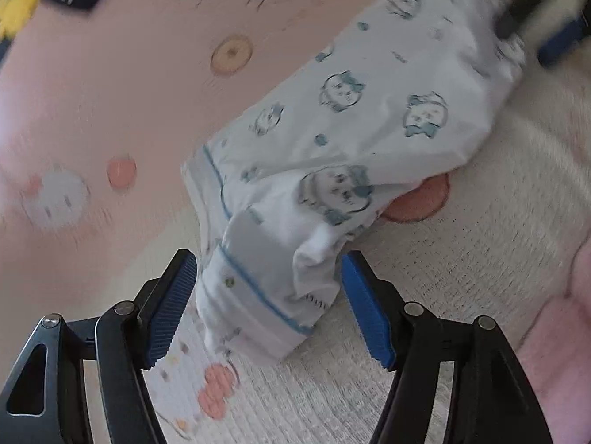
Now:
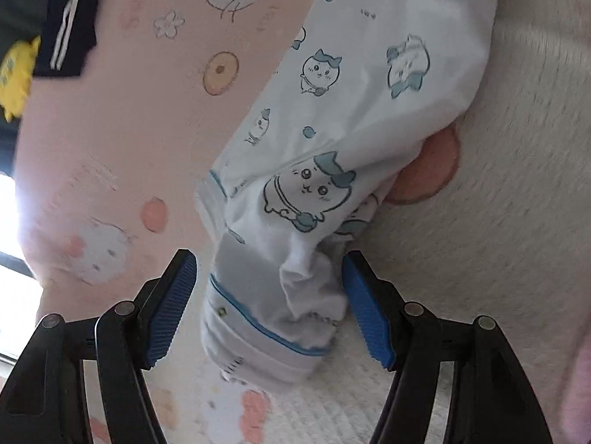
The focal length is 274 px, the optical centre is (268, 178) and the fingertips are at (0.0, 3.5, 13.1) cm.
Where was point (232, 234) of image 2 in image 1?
[251, 213]
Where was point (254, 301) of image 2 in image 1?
[263, 277]
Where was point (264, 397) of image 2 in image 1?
[231, 372]
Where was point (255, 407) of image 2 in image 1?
[218, 380]
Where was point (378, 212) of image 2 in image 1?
[374, 222]
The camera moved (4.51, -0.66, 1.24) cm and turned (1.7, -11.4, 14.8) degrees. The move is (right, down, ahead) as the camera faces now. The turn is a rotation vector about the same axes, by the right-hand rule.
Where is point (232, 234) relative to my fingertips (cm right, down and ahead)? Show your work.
In image 1: (251, 213)
Lens distortion: small
With the camera's turn undone = (251, 213) rotated by (-1.7, 11.4, -14.8) degrees = (316, 218)
Parallax in x = 316 - 232 = 84 px
Pixels from centre = 316 - 268 = 48 px
Depth = (focal length * move right - pixels from centre * move ahead) / parallax = (274 * 4.51 - 48 * 1.24) / 84 = (1235.74 - 59.52) / 84 = 1176.22 / 84 = 14.0 cm
Right of the camera = (x - centre x) * depth / focal length = (232 - 268) * 14.0 / 274 = -1.8 cm
Down from the camera = (y - centre y) * depth / focal length = (234 - 178) * 14.0 / 274 = 2.9 cm
Offset = (right, down, depth) - fingertips = (-1.8, 2.9, 14.0) - (0.0, 3.5, 13.1) = (-1.8, -0.6, 0.9) cm
Would closing now pinch that exact spot? maybe
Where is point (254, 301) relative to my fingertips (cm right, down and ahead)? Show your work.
In image 1: (263, 277)
Lens distortion: small
With the camera's turn undone = (263, 277) rotated by (-1.7, 11.4, -14.8) degrees = (345, 280)
Parallax in x = 345 - 254 = 91 px
Pixels from centre = 345 - 268 = 77 px
Depth = (focal length * move right - pixels from centre * move ahead) / parallax = (274 * 4.51 - 77 * 1.24) / 91 = (1235.74 - 95.48) / 91 = 1140.26 / 91 = 12.5 cm
Right of the camera ~ -0.7 cm
Down from the camera ~ 6.0 cm
Offset = (right, down, depth) - fingertips = (-0.7, 6.0, 12.5) - (0.0, 3.5, 13.1) = (-0.7, 2.5, -0.6) cm
Would closing now pinch that exact spot? no
